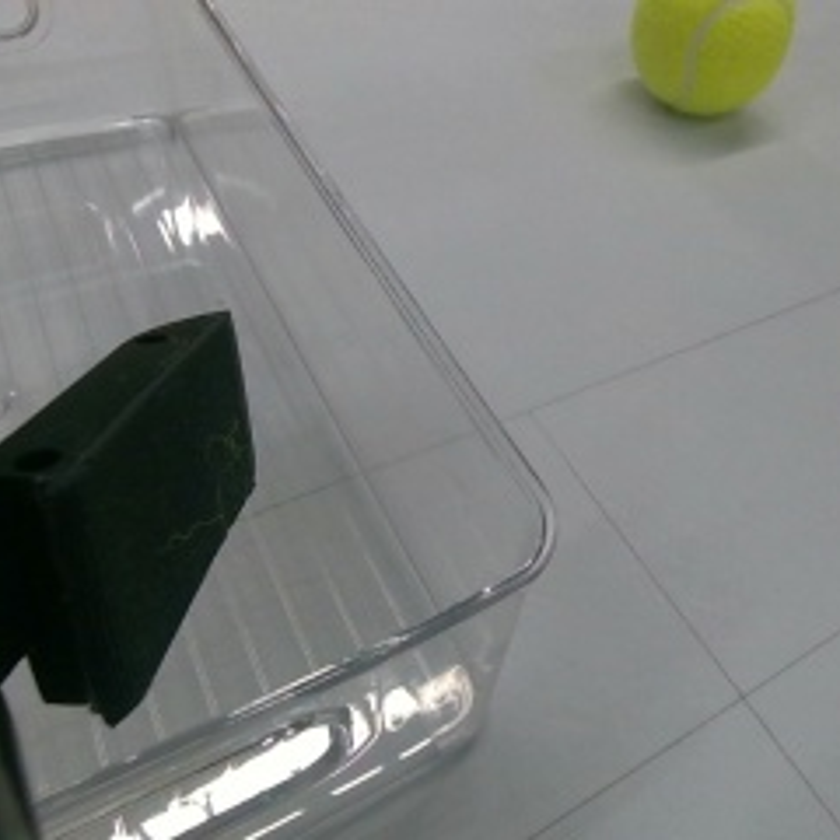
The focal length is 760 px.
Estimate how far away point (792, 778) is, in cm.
16.0
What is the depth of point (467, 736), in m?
0.16
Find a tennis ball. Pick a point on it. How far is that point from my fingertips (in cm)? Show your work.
Where the fingertips would meet: pixel (547, 387), depth: about 10.8 cm
Tennis ball: pixel (708, 43), depth: about 29.3 cm
Ahead = object depth - fingertip depth = 29.3 - 10.8 = 18.5 cm
Right of the fingertips: about 7.1 cm
Down from the fingertips: about -14.2 cm
Straight-line distance = sqrt(ahead^2 + right^2 + down^2) = sqrt(18.5^2 + 7.1^2 + (-14.2)^2) = 24.4 cm
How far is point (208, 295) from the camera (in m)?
0.22
